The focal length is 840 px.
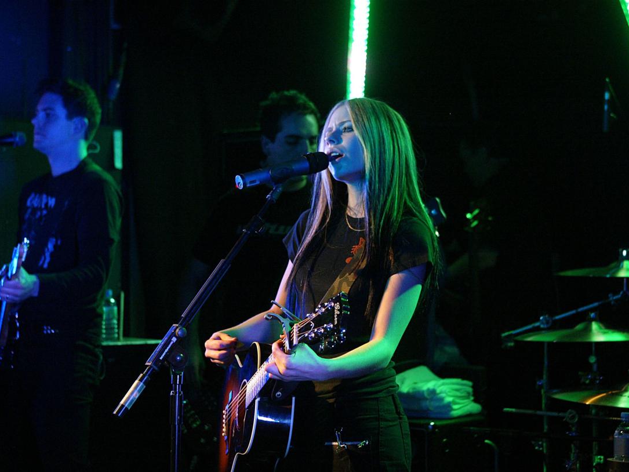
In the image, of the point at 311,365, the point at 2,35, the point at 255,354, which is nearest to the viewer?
the point at 311,365

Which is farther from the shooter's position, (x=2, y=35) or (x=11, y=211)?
(x=2, y=35)

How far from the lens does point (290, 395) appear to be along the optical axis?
245 centimetres

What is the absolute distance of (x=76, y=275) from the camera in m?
3.70

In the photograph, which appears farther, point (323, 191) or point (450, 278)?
point (450, 278)

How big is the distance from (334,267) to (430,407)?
173 centimetres

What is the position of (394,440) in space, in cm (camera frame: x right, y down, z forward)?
(23, 60, 245)

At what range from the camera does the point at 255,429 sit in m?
2.49

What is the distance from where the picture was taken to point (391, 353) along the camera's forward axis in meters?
2.39

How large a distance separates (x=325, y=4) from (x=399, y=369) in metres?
2.37

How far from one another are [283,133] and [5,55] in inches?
95.2

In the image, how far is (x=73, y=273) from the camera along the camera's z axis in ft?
12.2

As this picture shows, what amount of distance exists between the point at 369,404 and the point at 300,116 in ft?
6.98

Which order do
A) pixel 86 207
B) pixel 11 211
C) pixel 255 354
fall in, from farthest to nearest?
pixel 11 211
pixel 86 207
pixel 255 354

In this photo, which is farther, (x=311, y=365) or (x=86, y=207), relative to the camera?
(x=86, y=207)

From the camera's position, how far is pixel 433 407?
410 centimetres

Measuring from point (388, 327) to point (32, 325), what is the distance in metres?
2.00

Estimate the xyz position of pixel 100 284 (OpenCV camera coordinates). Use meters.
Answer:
(-0.97, 0.22, 3.80)

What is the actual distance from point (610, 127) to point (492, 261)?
3.91 ft

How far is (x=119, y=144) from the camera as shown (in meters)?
5.30

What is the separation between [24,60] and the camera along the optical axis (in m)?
5.66

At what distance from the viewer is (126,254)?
17.6 feet

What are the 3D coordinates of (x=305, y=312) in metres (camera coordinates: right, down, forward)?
(-0.03, 0.23, 2.59)
